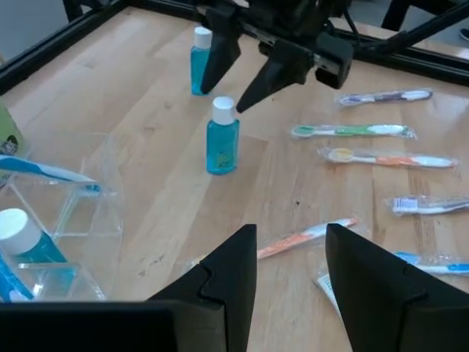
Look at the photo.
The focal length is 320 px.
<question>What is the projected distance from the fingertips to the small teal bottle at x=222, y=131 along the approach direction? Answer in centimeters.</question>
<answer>22.3 centimeters</answer>
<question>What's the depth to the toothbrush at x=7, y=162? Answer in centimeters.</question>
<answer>21.4 centimeters</answer>
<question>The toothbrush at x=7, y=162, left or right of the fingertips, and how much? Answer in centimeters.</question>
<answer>18.4 centimeters left</answer>
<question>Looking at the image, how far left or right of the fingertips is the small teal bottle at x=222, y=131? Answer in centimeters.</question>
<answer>5.0 centimeters left</answer>
